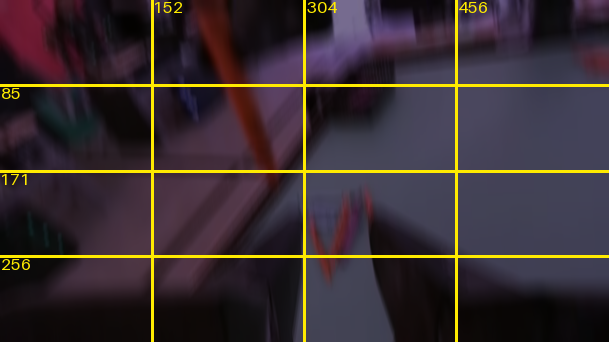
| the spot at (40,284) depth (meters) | 1.827 |
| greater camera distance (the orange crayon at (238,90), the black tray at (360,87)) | black tray |
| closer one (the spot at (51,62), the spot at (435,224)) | spot at (435,224) |
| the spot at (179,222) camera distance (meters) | 1.851 |
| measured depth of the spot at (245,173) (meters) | 2.034 |
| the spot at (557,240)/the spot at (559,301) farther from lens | spot at (557,240) |
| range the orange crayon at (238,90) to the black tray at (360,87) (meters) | 0.590 |
